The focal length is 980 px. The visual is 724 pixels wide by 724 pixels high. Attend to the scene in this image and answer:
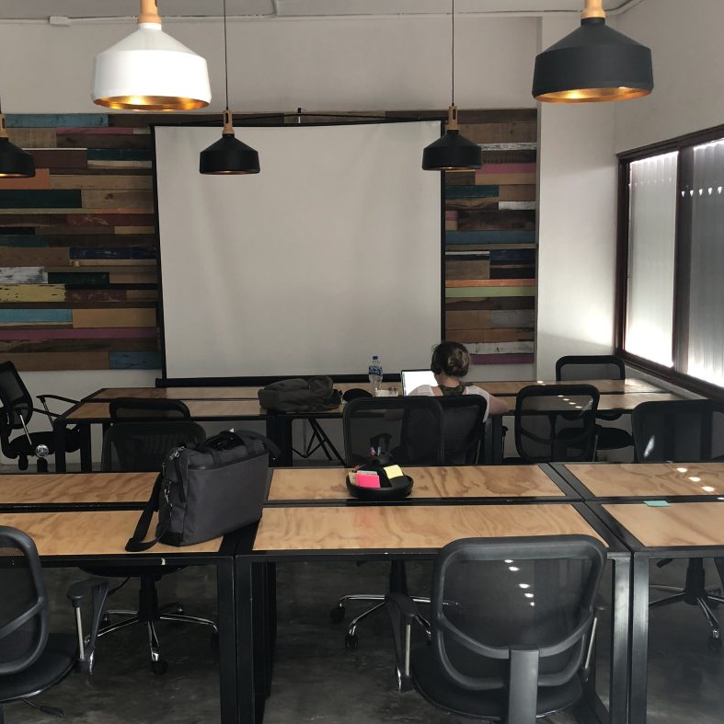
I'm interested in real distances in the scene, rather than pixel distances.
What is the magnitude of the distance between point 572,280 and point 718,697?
14.3 ft

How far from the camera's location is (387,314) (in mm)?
7823

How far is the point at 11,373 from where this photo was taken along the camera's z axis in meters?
6.50

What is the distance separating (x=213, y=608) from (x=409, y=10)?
4674 mm

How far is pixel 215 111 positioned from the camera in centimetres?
773

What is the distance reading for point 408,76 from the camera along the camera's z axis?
25.3 ft

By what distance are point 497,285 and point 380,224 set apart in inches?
41.8

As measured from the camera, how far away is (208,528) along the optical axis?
121 inches

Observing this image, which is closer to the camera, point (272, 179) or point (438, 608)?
point (438, 608)

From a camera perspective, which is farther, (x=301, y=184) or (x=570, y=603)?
(x=301, y=184)

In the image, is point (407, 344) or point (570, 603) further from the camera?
point (407, 344)

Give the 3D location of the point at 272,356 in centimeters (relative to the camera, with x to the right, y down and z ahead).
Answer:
(-71, -4, 786)

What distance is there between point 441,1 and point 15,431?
4.59m

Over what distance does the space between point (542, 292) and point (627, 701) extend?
483cm

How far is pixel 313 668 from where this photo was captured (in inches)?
157

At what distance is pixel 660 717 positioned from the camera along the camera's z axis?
3.58 meters

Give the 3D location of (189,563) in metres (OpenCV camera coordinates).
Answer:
(-0.54, 0.63, 3.03)

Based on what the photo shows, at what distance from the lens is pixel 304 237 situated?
775 cm

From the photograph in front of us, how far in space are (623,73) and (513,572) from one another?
1.55 metres

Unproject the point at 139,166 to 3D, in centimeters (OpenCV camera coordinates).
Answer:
(-174, -153, 768)

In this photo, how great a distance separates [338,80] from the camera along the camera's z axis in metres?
7.70

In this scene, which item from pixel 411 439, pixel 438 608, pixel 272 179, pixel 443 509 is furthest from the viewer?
pixel 272 179

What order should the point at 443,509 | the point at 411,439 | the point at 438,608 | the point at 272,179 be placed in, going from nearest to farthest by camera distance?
the point at 438,608, the point at 443,509, the point at 411,439, the point at 272,179
